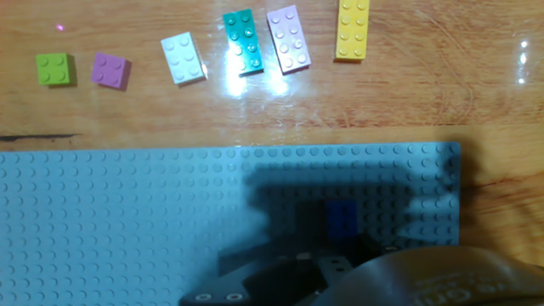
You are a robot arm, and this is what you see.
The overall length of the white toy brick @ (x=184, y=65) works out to 2.5 cm.
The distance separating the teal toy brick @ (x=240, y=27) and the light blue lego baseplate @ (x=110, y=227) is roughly 13.4 cm.
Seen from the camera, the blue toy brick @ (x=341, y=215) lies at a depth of 21.0 cm.
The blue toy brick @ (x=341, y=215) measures 1.7 cm across.
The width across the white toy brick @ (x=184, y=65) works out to 1.7 cm.
